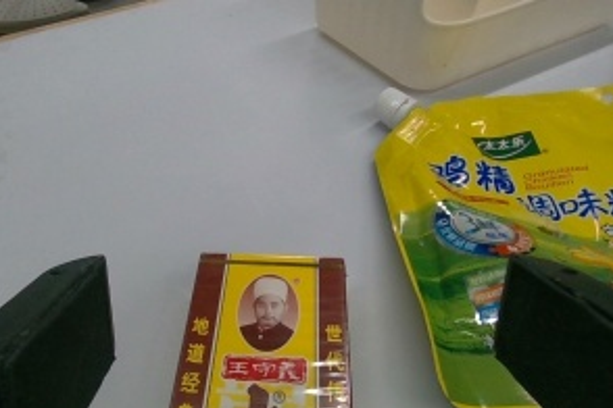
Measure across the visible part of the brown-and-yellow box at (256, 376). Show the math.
Actual size ≈ 5.7 cm
Edge pixels: (176, 376), (349, 376)
Apparent size = 349 - 176 = 173 px
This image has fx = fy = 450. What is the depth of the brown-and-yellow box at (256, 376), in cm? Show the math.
Depth = focal length × actual size / apparent size = 450 × 5.7 / 173 = 14.8 cm
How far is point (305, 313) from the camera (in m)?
0.166
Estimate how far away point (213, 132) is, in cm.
27.8
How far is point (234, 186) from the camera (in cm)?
24.5
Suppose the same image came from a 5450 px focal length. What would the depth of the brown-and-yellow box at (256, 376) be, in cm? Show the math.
Depth = focal length × actual size / apparent size = 5450 × 5.7 / 173 = 179.6 cm
